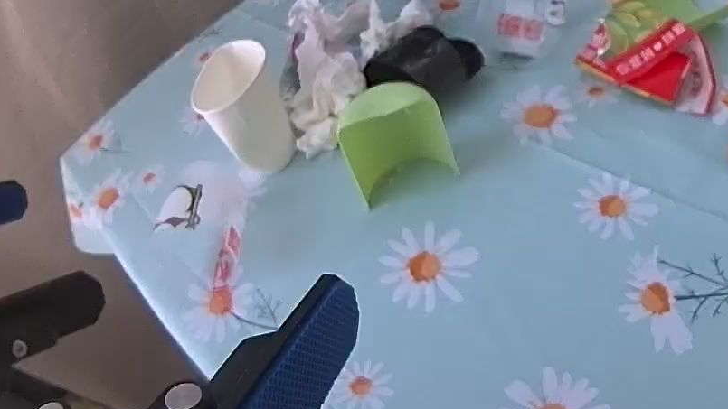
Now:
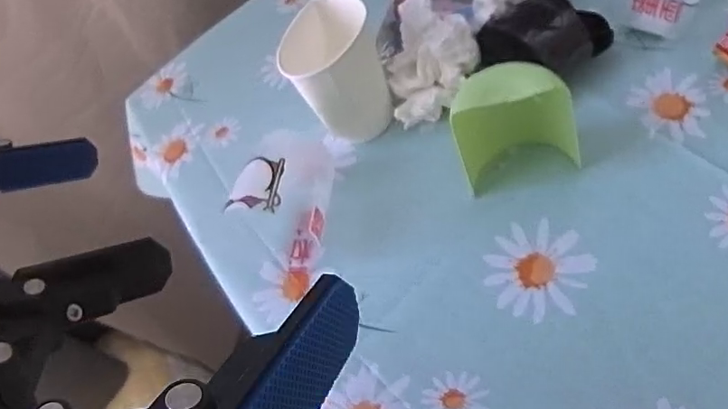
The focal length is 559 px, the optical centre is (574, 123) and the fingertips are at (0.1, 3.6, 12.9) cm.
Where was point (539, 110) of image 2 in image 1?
[412, 123]
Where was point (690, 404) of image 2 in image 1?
[574, 370]
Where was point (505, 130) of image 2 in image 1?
[391, 149]
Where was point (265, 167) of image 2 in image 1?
[185, 192]
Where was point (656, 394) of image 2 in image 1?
[541, 363]
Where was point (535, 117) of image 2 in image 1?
[412, 132]
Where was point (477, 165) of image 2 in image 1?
[370, 182]
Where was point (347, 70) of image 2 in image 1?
[253, 107]
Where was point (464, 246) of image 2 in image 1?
[362, 252]
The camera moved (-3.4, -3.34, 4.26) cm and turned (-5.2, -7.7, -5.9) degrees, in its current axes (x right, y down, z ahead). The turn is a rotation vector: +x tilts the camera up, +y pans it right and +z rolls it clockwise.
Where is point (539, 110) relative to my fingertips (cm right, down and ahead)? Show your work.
Same point in image 1: (412, 123)
Lens distortion: small
With the camera's turn undone = (412, 123) rotated by (5.2, 7.7, 5.9) degrees = (494, 60)
Parallax in y = 60 - 110 = -50 px
Pixels from centre = 60 - 123 = -63 px
Depth = (focal length × move down - pixels from centre × move ahead) / parallax = (559 × (-3.34) - (-63) × 4.26) / (-50) = (-1867.06 - (-268.38)) / (-50) = -1598.68 / (-50) = 32.0 cm
Right of the camera = (x - centre x) × depth / focal length = (539 - 574) × 32.0 / 559 = -2.0 cm
Down from the camera = (y - centre y) × depth / focal length = (110 - 123) × 32.0 / 559 = -0.7 cm
Offset = (right, down, depth) - fingertips = (-2.0, -0.7, 32.0) - (0.1, 3.6, 12.9) = (-2.1, -4.3, 19.1) cm
Between the fingers? no
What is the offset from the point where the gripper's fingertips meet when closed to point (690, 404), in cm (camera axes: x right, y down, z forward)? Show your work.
Same point in image 1: (574, 370)
Lens distortion: too large to triangulate
Depth by eye ≈ 26.4 cm
Right of the camera ≈ 6.1 cm
Down from the camera ≈ 14.8 cm
Offset = (right, down, depth) - fingertips = (6.1, 14.8, 26.4) - (0.1, 3.6, 12.9) = (6.0, 11.2, 13.5) cm
Between the fingers? no
